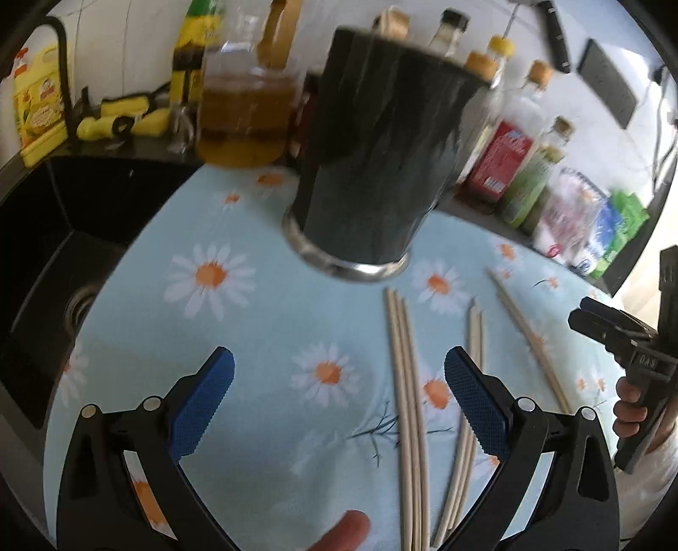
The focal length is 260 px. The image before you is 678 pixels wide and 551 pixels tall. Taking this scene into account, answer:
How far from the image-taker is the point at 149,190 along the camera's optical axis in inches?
10.45

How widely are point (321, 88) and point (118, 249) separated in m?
0.445

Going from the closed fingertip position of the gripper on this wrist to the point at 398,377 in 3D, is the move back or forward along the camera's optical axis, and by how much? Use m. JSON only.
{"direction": "forward", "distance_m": 0.023}

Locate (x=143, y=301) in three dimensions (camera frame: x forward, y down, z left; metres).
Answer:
(0.137, 0.017, 0.128)

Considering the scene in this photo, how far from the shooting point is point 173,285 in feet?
0.498

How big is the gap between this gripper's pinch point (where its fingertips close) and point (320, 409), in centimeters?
4.0

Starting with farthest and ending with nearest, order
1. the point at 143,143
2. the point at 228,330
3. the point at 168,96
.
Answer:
the point at 168,96 → the point at 143,143 → the point at 228,330

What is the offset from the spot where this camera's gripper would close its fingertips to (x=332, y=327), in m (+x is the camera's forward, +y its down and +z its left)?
(0.036, -0.001, 0.003)

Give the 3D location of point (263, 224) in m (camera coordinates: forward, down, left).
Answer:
(0.210, -0.044, 0.063)

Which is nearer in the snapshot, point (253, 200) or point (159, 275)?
point (159, 275)

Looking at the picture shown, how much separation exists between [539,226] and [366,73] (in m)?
0.371

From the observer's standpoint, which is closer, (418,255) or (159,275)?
(159,275)

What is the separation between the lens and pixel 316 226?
0.591ft

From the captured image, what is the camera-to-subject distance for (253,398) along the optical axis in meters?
0.125

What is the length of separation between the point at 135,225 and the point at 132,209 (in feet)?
0.102

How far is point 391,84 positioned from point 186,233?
0.178 meters

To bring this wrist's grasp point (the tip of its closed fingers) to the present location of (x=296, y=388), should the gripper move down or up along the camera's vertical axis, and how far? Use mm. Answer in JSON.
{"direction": "down", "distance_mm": 28}

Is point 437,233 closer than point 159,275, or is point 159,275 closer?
point 159,275

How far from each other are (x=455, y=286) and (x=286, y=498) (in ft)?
0.693

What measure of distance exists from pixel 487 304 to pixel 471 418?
0.561 ft

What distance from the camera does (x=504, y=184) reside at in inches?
11.79

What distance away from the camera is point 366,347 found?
16.3 cm

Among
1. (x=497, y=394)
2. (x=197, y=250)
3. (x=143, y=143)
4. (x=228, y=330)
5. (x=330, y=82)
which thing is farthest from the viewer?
(x=143, y=143)

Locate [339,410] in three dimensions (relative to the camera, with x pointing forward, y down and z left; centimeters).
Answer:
(13.3, 7.5, -0.1)

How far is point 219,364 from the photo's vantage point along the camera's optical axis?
0.095m

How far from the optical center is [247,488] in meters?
0.092

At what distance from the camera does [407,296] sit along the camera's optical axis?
200mm
